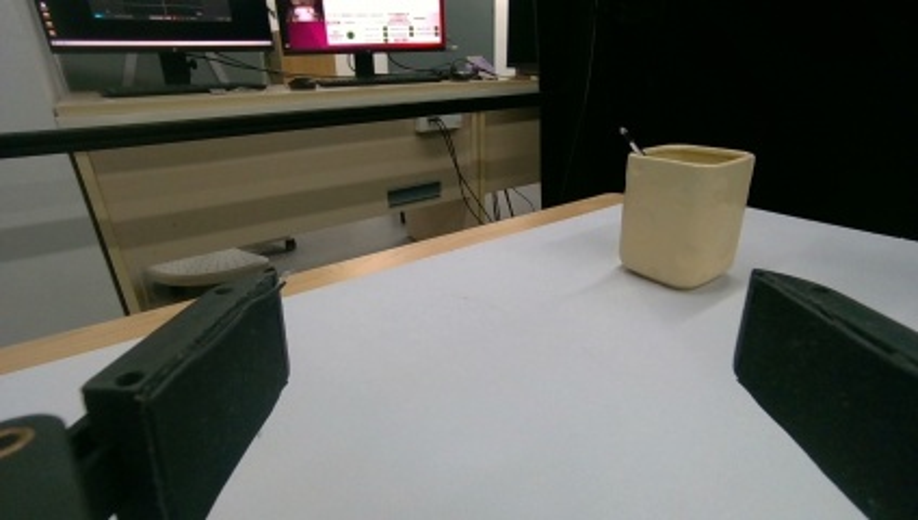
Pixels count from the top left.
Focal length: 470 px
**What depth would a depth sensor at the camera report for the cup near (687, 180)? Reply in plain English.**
About 36.6 cm from the camera.

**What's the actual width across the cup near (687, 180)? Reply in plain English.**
It measures about 9.8 cm.

